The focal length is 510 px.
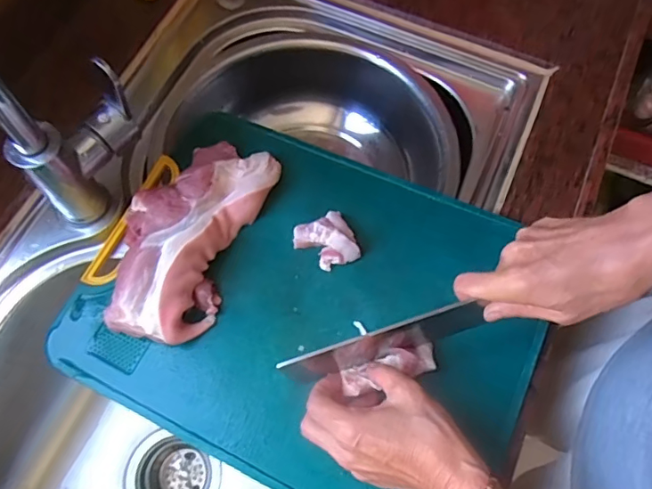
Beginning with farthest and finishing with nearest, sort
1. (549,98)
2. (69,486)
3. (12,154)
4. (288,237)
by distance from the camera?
(69,486), (549,98), (288,237), (12,154)

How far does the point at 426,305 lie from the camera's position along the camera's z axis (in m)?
0.455

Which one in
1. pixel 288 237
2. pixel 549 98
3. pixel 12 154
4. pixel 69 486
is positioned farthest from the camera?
pixel 69 486

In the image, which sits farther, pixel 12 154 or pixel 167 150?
pixel 167 150

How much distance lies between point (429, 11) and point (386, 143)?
17.1 cm

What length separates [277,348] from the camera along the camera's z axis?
444 mm

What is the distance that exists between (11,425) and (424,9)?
0.671m

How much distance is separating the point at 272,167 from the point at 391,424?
268mm

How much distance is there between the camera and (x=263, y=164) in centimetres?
49.7

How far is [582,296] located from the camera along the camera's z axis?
313 millimetres

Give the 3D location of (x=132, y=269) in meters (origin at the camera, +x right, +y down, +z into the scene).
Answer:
(-0.160, 0.021, 0.423)

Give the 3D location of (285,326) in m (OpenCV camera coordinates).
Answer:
(-0.036, 0.072, 0.451)

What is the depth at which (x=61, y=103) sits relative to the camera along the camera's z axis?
539 mm

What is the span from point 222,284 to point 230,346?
0.058m

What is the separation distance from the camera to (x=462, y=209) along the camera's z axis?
1.592ft

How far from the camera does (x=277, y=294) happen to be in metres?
0.463

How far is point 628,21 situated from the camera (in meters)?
0.574

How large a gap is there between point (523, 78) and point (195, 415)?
48.0 cm

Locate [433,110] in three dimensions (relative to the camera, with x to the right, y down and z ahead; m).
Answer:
(0.119, -0.149, 0.566)

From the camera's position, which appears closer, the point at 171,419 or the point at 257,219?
the point at 171,419

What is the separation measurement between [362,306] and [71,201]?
0.277 meters

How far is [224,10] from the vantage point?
1.980 feet

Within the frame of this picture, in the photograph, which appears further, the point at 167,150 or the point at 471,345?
the point at 167,150
